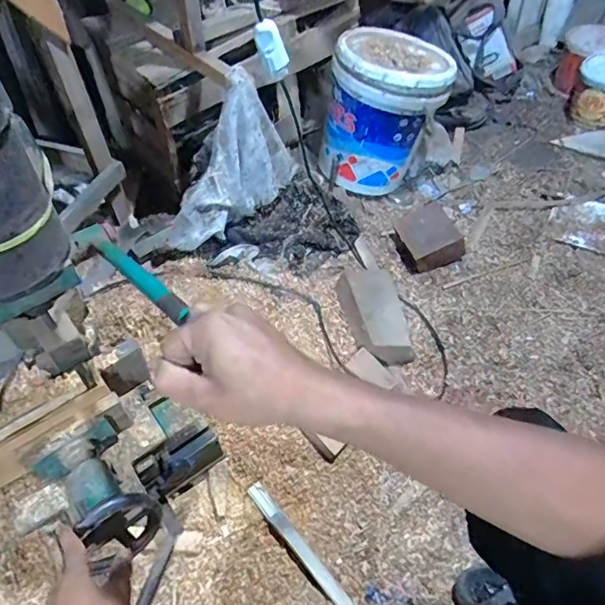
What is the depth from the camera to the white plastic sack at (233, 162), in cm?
108.1
